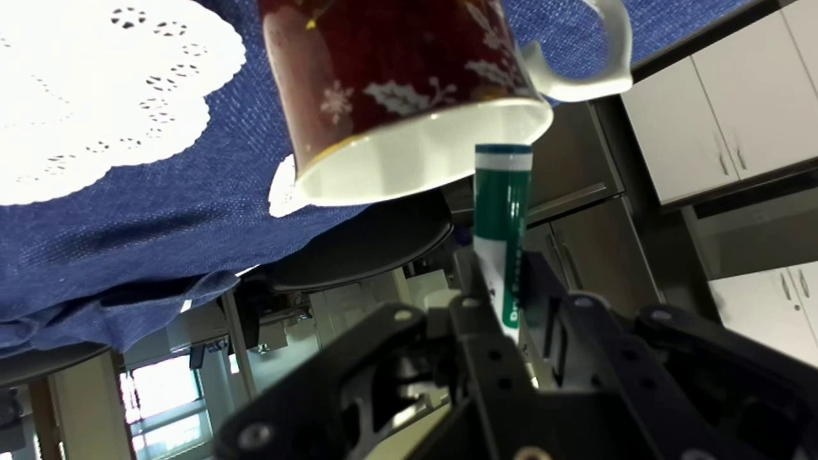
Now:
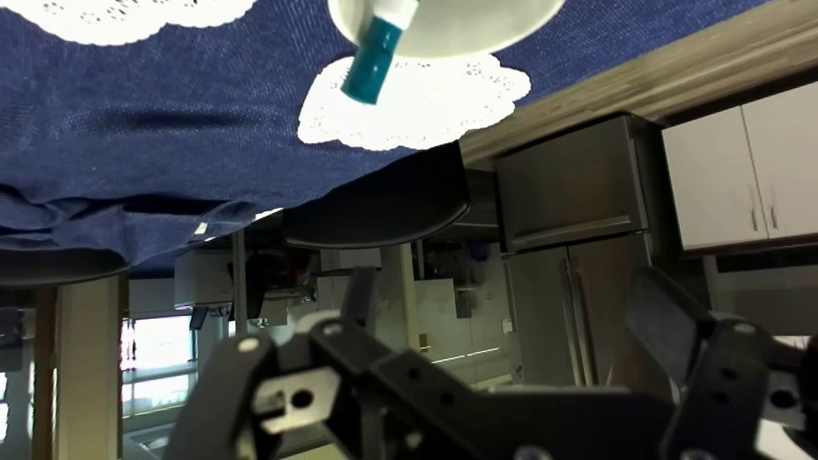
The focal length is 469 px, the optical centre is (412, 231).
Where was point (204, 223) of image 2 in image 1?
[189, 300]
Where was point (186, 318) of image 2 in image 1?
[185, 358]
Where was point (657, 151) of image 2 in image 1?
[620, 113]
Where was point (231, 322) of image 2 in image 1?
[231, 355]
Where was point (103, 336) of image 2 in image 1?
[103, 396]
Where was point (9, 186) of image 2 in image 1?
out of view
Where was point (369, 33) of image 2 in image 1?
moved
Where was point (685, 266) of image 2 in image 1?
[667, 218]
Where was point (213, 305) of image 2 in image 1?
[209, 341]
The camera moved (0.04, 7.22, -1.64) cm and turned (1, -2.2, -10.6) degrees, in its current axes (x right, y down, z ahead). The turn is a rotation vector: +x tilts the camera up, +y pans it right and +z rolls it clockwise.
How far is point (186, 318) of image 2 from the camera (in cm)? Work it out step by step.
Match in image 1: (185, 358)
Lens distortion: small
Corrected for the turn = (185, 358) rotated by (-1, 2.2, 10.6) degrees = (186, 323)
Parallax in y = 323 − 318 = 5 px, too small to triangulate
Estimated depth ≈ 601.3 cm
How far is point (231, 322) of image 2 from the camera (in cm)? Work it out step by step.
Match in image 1: (231, 355)
Lens distortion: small
Corrected for the turn = (231, 355) rotated by (-1, 2.2, 10.6) degrees = (230, 328)
Parallax in y = 328 − 322 = 6 px, too small to triangulate
Estimated depth ≈ 590.5 cm
